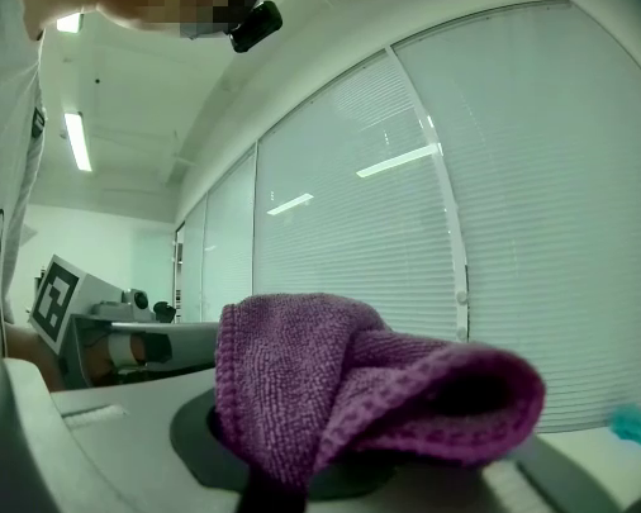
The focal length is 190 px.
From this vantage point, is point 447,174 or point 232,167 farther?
point 232,167

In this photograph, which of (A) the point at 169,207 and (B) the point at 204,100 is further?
(A) the point at 169,207

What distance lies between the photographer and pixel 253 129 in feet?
4.64

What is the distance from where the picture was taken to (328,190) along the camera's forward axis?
890 mm

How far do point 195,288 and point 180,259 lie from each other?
5.804ft

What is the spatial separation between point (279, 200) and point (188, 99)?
83.47 inches

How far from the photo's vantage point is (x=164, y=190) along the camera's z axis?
10.157ft

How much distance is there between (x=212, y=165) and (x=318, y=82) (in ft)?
5.53

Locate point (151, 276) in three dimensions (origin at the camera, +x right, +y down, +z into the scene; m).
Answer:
(-3.167, 0.374, 2.800)

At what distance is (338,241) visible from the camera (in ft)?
2.73

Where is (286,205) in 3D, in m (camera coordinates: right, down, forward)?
(-0.191, -0.294, 1.071)

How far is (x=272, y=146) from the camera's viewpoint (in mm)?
1229

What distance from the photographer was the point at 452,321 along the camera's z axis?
530 millimetres

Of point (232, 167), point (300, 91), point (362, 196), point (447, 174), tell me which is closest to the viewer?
point (447, 174)

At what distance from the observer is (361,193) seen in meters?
0.78

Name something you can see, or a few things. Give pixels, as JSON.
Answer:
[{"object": "purple cloth", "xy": [330, 398]}]

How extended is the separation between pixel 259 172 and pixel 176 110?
75.02 inches

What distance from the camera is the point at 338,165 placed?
863mm
